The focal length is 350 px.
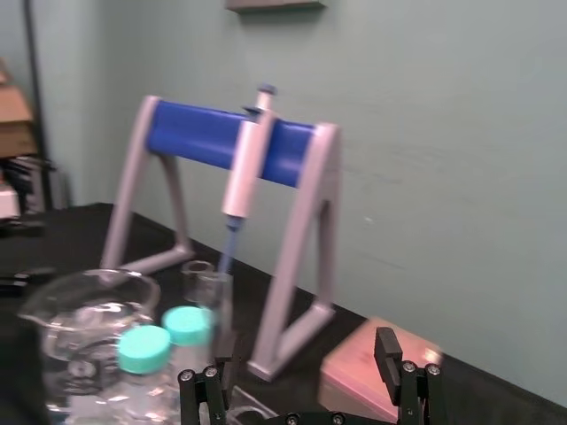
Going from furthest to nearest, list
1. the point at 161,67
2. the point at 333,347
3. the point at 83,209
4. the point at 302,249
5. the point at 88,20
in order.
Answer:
the point at 88,20 → the point at 161,67 → the point at 83,209 → the point at 333,347 → the point at 302,249

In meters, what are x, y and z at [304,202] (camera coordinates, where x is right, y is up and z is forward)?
(0.018, 0.016, 0.358)

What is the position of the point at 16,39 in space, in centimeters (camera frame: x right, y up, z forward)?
(-126.3, 83.6, 161.8)

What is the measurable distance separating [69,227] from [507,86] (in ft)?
2.828

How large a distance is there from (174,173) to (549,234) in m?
0.641

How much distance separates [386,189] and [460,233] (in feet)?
0.550

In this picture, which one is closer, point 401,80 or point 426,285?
point 401,80

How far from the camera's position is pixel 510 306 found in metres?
0.653

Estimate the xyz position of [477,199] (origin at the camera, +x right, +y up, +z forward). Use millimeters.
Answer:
(356, 34, 646)

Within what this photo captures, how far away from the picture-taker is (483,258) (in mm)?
662

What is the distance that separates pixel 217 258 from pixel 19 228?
316mm

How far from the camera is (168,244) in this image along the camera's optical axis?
0.687 metres

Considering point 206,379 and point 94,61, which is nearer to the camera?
point 206,379

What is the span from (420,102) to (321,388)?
1.816 feet

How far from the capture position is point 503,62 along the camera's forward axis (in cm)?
58.2

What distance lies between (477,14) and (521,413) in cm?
60.2

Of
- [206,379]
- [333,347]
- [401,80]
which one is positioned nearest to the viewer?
[206,379]

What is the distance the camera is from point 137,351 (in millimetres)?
225

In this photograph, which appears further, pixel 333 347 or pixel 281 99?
pixel 281 99

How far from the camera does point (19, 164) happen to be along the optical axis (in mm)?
1536

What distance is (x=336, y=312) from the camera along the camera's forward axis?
520 millimetres

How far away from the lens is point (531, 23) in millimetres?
551

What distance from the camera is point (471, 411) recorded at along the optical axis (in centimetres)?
37.3
